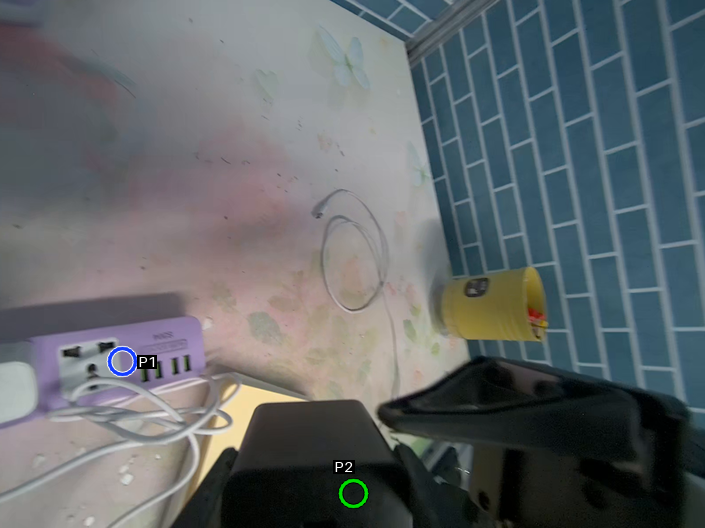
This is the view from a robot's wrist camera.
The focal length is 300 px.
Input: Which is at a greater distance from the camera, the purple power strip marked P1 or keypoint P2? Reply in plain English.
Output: In this photo, of the purple power strip marked P1 and keypoint P2, the more distant one is the purple power strip marked P1.
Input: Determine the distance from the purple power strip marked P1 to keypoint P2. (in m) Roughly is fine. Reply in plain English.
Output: Taking depth into account, the purple power strip marked P1 and keypoint P2 are 0.21 m apart.
